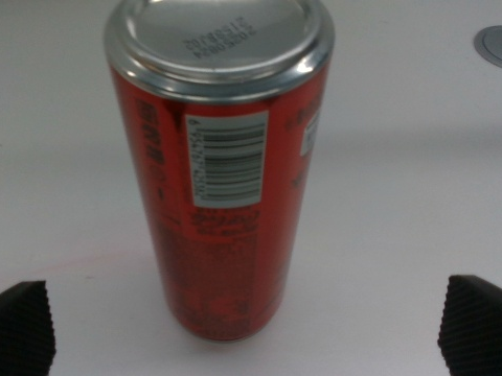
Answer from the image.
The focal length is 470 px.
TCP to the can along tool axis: 1.0 centimetres
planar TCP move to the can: 0.8 centimetres to the left and 6.2 centimetres up
